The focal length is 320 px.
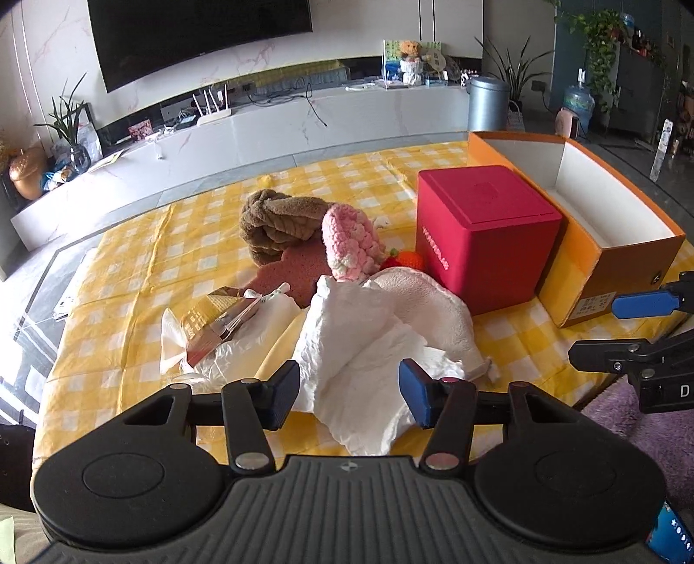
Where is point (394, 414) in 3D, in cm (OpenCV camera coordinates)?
(3.6, 9.7, 23.9)

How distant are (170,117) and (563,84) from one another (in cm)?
295.1

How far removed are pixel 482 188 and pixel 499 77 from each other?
2274mm

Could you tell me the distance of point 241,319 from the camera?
276 millimetres

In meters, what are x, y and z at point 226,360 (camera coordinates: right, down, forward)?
(-0.103, 0.059, 0.256)

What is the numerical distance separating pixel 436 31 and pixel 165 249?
205.5cm

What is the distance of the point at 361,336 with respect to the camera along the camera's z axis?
282mm

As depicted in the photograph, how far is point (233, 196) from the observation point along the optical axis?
1.831 ft

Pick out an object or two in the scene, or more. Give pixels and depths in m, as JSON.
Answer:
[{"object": "brown plush knot", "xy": [278, 221], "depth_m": 0.339}, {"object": "closed red box", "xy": [482, 234], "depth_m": 0.252}, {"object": "crumpled white paper sheet", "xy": [360, 347], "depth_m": 0.283}, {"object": "gold packet", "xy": [217, 321], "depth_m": 0.271}, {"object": "yellow checked cloth", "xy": [130, 282], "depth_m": 0.419}, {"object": "flat pinkish sponge", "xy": [299, 273], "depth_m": 0.352}]

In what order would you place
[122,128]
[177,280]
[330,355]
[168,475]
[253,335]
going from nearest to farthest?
1. [168,475]
2. [330,355]
3. [253,335]
4. [177,280]
5. [122,128]

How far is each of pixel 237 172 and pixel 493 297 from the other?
1605 millimetres

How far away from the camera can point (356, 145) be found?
1.686 metres

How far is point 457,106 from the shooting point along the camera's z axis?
1683 mm

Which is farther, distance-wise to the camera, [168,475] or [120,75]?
[120,75]

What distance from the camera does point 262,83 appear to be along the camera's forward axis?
1.546 meters

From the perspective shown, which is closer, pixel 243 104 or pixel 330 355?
pixel 330 355

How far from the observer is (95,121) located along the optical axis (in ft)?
4.294

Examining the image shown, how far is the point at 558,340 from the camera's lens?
29.2 cm
